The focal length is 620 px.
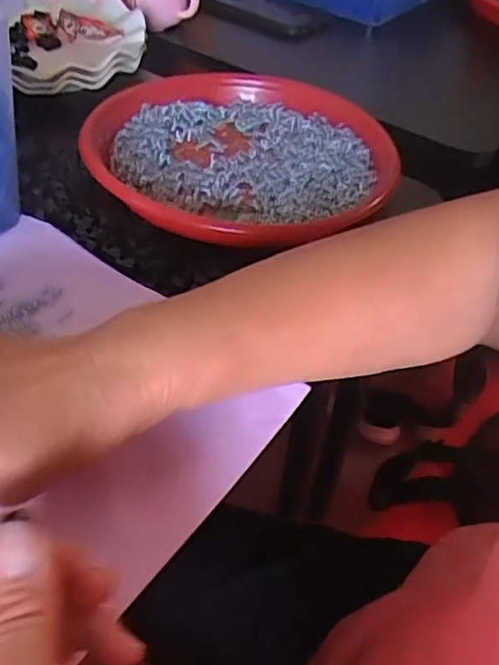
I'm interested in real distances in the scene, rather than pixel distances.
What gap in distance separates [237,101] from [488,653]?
1.580 feet

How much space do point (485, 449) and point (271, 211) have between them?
36.0 cm

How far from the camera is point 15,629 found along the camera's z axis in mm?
182

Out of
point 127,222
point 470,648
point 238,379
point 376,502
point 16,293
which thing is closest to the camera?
point 470,648

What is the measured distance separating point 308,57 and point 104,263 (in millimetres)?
471

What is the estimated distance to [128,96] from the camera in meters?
0.520

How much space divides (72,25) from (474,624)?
603mm

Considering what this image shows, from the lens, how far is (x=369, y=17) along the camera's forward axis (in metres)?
0.801

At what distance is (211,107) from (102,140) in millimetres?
120

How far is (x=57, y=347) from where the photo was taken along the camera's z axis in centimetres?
26.9

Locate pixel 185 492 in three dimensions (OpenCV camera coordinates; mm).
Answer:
(-31, 77, 299)

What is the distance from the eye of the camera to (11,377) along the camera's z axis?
0.802ft

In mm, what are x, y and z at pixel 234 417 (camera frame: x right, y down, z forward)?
(-8, 44, 322)

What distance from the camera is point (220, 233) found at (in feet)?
1.331

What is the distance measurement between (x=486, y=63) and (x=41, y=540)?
0.775 m

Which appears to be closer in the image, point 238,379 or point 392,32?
point 238,379

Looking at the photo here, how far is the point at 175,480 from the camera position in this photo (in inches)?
11.78

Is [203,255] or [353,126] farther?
[353,126]

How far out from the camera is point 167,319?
284 mm

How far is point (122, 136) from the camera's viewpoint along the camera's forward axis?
50.7 centimetres

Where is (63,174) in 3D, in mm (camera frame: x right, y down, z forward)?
(-141, -119, 474)

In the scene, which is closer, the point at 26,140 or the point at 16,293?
the point at 16,293

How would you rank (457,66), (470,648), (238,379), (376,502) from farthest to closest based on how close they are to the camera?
(457,66) → (376,502) → (238,379) → (470,648)
